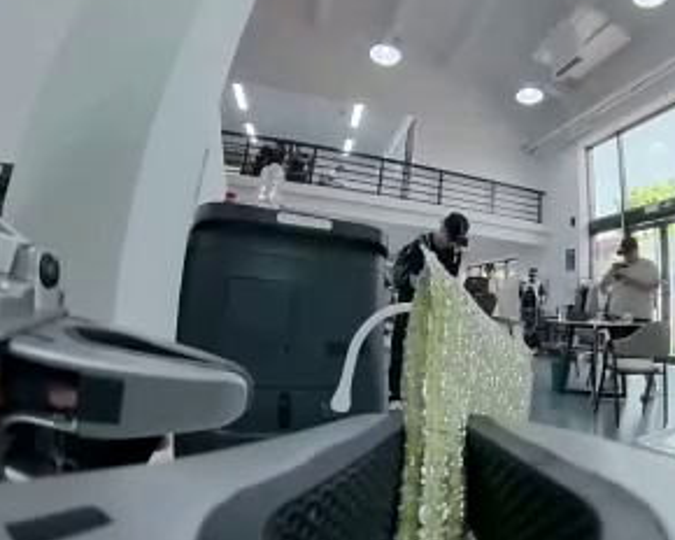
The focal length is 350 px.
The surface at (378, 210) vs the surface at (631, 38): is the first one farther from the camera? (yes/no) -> Yes.
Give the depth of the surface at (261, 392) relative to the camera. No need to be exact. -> 3 ft.
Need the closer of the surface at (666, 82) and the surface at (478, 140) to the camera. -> The surface at (666, 82).
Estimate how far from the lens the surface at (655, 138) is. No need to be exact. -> 14 ft.
